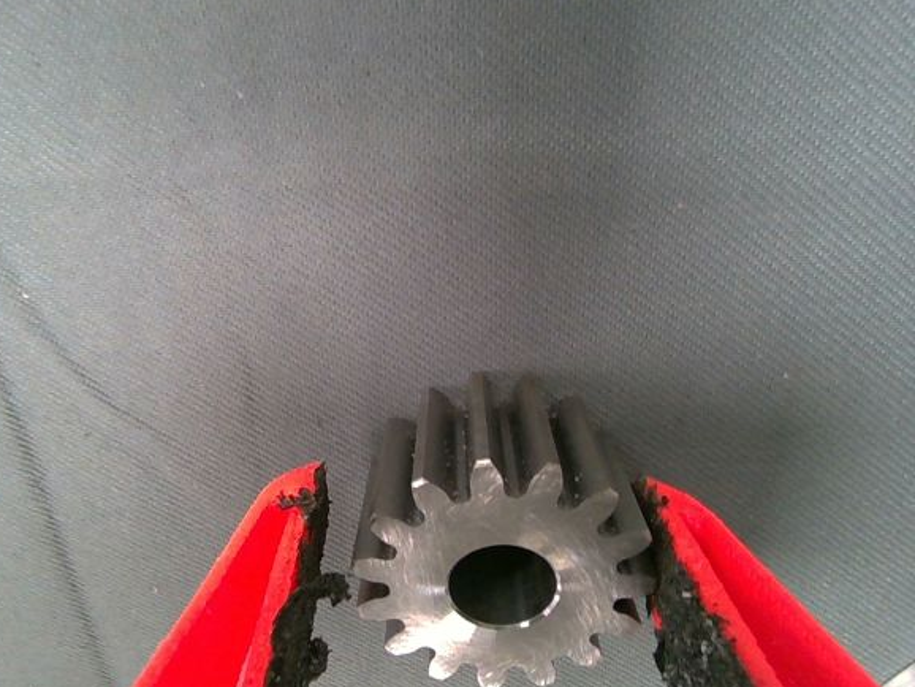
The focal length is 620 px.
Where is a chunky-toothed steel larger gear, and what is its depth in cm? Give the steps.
Location: (505, 532)
Endpoints: (356, 540), (644, 521)
Size in pixels = sqrt((644 - 356)^2 + (540 - 521)^2) = 289 px
True size ≈ 3.8 cm
Distance = focal length * true size / size in pixels = 620 * 3.8 / 289 = 8.2 cm
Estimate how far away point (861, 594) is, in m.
0.12
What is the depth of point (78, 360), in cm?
10.6
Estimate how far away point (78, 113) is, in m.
0.09
